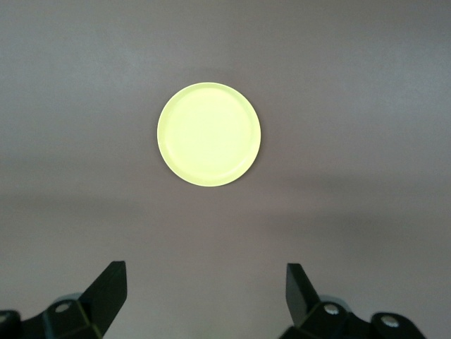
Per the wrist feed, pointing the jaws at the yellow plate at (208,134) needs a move up.
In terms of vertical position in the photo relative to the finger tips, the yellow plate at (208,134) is further up.
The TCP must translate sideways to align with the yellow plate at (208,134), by 2cm left.
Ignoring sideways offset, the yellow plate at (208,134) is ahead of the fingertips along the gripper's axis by 35cm.
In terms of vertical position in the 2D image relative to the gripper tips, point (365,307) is further down.
